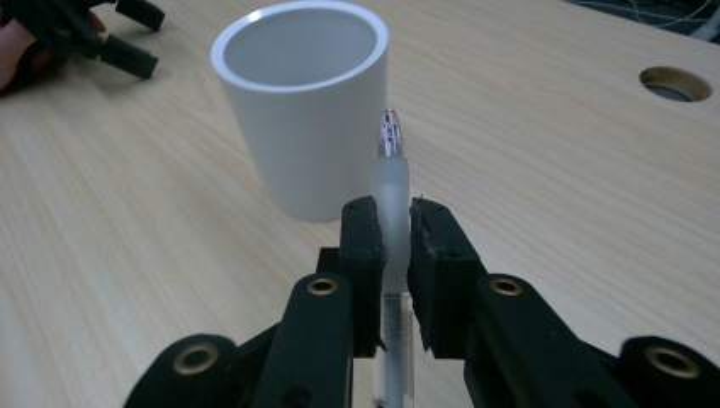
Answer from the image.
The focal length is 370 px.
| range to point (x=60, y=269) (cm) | 21.5 |
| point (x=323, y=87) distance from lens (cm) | 15.9 |
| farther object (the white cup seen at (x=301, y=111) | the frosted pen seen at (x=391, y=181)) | white cup |
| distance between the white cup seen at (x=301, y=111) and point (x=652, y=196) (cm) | 22.0 |
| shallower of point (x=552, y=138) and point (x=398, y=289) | point (x=398, y=289) |
